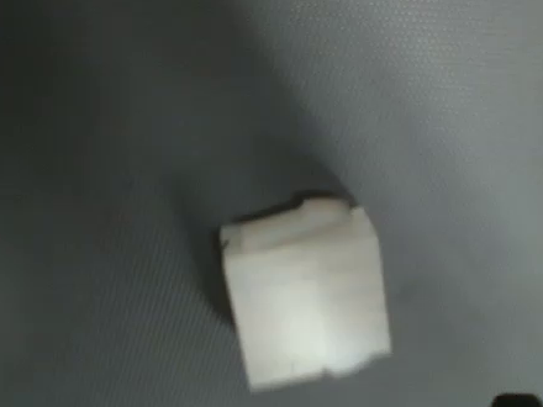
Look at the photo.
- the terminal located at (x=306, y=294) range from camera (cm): 14.2
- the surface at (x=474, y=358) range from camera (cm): 16.9
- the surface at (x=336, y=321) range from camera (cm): 14.5
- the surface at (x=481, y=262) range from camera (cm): 16.0
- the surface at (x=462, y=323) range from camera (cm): 16.6
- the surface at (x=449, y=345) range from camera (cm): 16.7
